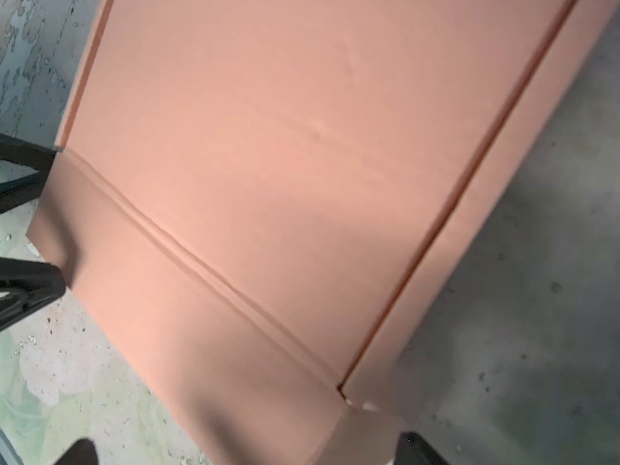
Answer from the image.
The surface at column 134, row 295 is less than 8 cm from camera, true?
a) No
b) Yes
a

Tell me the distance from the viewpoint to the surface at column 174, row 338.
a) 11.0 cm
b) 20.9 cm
a

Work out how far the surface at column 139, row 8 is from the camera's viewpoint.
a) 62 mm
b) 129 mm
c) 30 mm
b

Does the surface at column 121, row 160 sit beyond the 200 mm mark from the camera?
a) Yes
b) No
b

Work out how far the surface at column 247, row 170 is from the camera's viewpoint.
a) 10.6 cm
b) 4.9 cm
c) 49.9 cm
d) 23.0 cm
a

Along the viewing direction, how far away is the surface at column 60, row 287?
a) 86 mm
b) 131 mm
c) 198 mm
b

